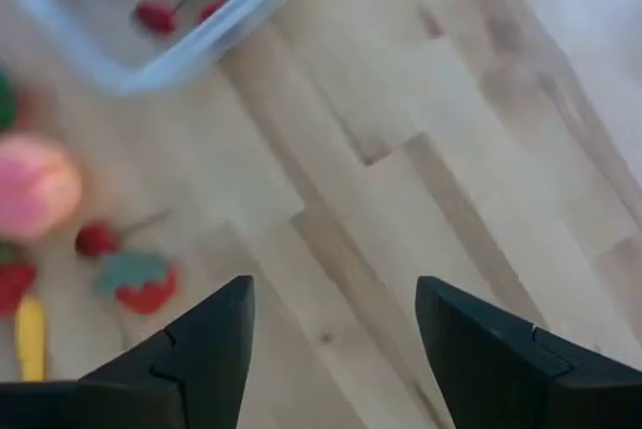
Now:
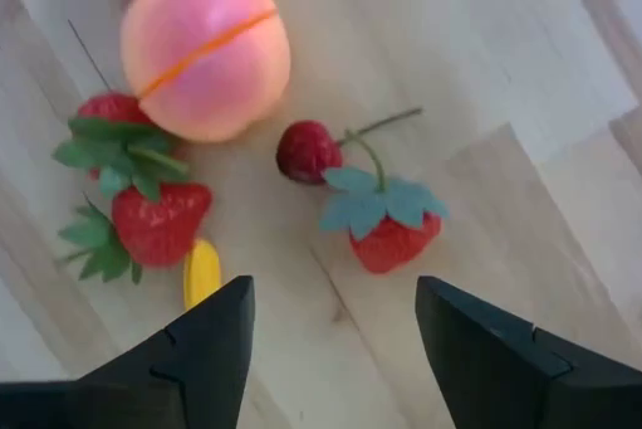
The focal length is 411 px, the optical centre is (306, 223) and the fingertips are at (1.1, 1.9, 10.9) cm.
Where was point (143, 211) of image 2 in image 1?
out of view
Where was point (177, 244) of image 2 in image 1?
[9, 302]
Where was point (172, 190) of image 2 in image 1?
[5, 267]
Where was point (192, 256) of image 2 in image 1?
[19, 311]
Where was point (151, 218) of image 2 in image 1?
out of view
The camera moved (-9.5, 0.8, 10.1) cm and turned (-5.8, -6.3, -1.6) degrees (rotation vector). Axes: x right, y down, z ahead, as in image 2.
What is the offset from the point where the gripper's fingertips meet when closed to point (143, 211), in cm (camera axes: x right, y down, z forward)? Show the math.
Match in image 1: out of view, so can't triangulate
Depth ≈ 13.5 cm
Right of the camera = (x − centre x) × depth / focal length = (143 − 306) × 13.5 / 411 = -5.4 cm
Down from the camera = (y − centre y) × depth / focal length = (211 − 223) × 13.5 / 411 = -0.4 cm
Offset = (right, down, depth) − fingertips = (-5.4, -0.4, 13.5) − (1.1, 1.9, 10.9) = (-6.5, -2.3, 2.6) cm
Between the fingers? no
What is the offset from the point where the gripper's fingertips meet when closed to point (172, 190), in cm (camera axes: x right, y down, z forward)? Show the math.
Match in image 1: (5, 267)
Lens distortion: small
With the camera's turn undone = (5, 267) rotated by (5.8, 6.3, 1.6) degrees = (70, 216)
Parallax in x = 70 − 172 = -102 px
Pixels from centre = 70 − 306 = -236 px
Depth = (focal length × move right − pixels from centre × move ahead) / parallax = (411 × (-9.5) − (-236) × 10.1) / (-102) = (-3904.5 − (-2383.6)) / (-102) = -1520.9 / (-102) = 14.9 cm
Right of the camera = (x − centre x) × depth / focal length = (172 − 306) × 14.9 / 411 = -4.9 cm
Down from the camera = (y − centre y) × depth / focal length = (190 − 223) × 14.9 / 411 = -1.2 cm
Offset = (right, down, depth) − fingertips = (-4.9, -1.2, 14.9) − (1.1, 1.9, 10.9) = (-6.0, -3.1, 4.0) cm
Between the fingers? no
